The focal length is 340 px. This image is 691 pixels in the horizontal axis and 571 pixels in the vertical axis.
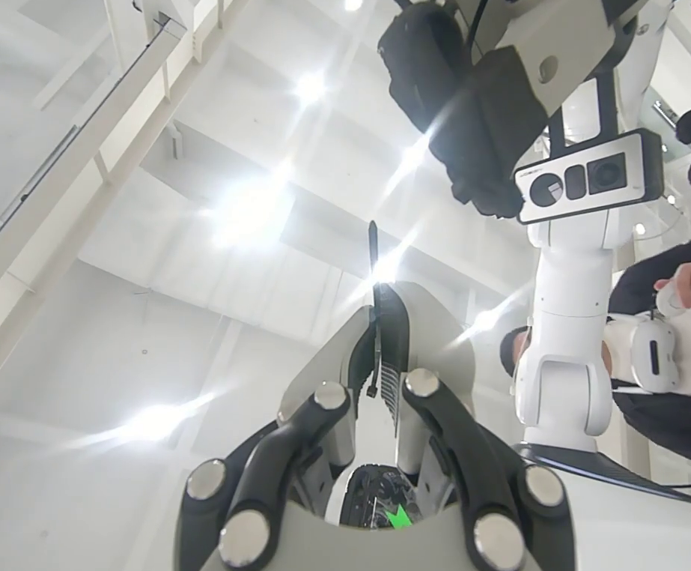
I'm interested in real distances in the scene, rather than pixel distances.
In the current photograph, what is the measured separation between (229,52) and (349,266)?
3.713m

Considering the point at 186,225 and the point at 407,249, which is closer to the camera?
the point at 186,225

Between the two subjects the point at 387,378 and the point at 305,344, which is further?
the point at 305,344

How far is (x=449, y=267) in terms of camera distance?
5.955 metres

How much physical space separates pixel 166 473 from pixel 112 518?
0.619 metres

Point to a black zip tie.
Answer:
(375, 249)

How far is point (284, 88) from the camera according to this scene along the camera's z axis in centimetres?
573.7

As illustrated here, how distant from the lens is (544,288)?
42.4cm

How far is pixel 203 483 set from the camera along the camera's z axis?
6.8 cm

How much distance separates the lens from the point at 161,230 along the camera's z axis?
477.3cm

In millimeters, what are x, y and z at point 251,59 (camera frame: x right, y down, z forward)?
(-1405, -3458, 5515)

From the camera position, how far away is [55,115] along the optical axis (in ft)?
12.681

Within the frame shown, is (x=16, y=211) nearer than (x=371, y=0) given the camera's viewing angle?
Yes

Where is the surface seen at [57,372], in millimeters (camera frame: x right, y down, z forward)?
(-3172, 988, 3994)

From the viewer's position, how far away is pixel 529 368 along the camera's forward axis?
1.497 ft

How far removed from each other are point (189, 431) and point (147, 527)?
3.583ft

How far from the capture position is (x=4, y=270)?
10.903 ft

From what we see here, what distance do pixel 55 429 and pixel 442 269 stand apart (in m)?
5.734
